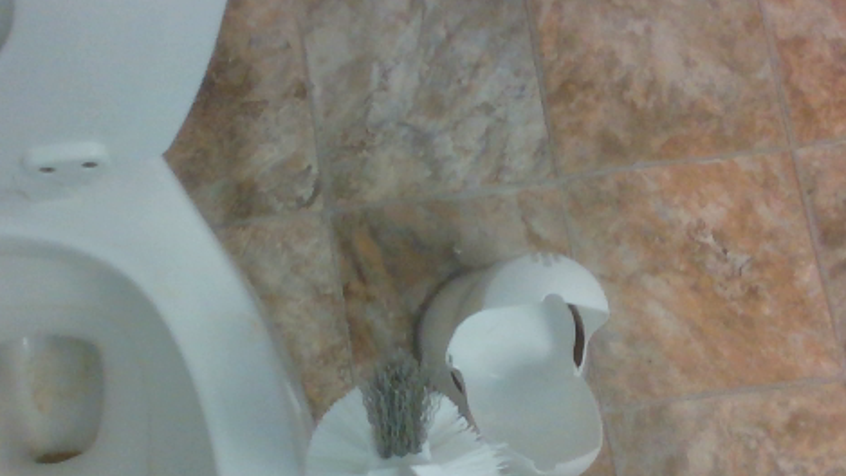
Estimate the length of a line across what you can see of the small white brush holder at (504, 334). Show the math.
Actual size ~ 12.8 cm
Edges: (424, 362), (583, 371)
Apparent size = sqrt((583 - 424)**2 + (371 - 362)**2) = 159 px
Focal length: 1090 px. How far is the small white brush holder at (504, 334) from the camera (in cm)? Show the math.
Depth = focal length * actual size / apparent size = 1090 * 12.8 / 159 = 87.7 cm
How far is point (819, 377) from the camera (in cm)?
90.2
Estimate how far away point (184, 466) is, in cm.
61.6
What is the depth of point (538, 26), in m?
0.964
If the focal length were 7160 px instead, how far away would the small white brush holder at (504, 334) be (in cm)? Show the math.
Depth = focal length * actual size / apparent size = 7160 * 12.8 / 159 = 576.4 cm
